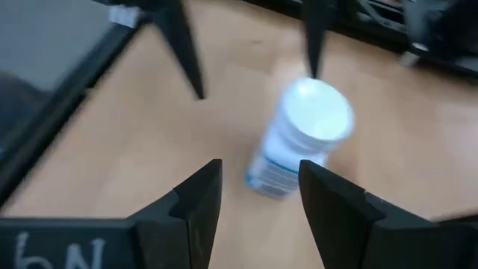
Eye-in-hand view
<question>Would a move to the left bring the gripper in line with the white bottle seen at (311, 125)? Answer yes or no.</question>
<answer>No.</answer>
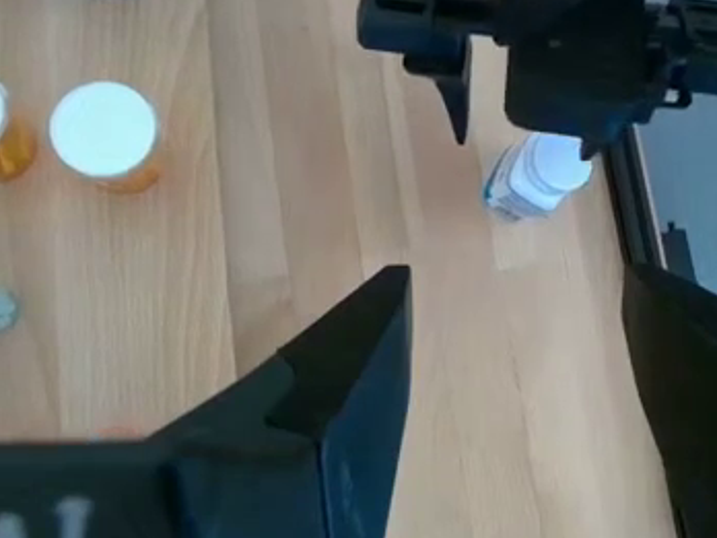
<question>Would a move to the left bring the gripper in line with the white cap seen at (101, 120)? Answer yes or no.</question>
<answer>Yes.</answer>
